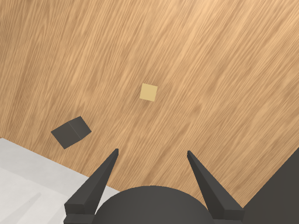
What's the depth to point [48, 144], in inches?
Close to 11.4 in.

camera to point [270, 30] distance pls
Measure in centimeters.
Estimated at 23.5 cm.

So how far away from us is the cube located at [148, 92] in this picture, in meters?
That's 0.233 m.

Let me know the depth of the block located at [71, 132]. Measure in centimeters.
Somewhere near 23.6 cm.

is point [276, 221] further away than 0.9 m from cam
no

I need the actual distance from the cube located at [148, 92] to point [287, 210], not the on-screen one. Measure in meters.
Roughly 0.521 m in a straight line.

